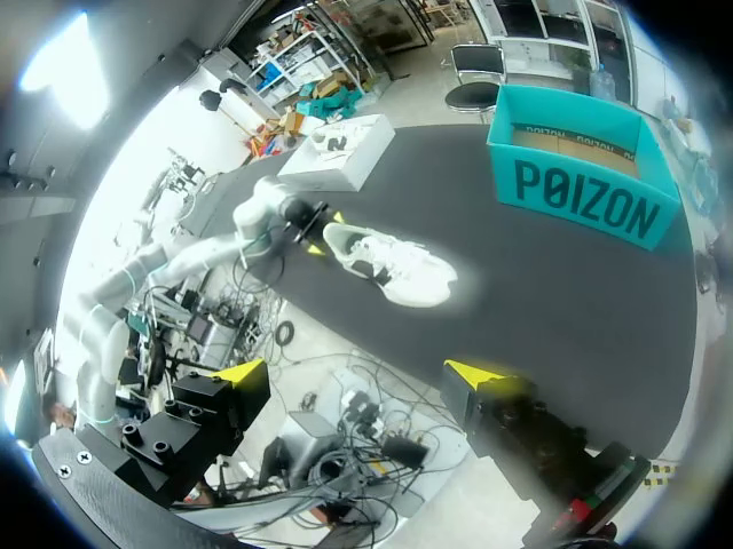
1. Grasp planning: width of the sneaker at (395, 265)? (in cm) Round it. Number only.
9
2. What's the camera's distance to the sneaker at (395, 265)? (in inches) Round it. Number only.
16
